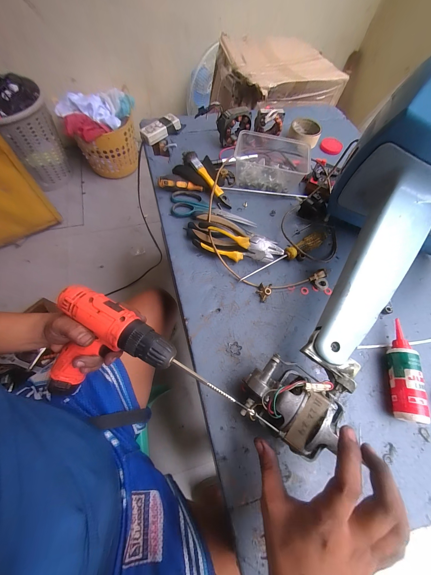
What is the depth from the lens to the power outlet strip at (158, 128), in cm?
62.5
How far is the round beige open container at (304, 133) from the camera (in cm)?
62.9
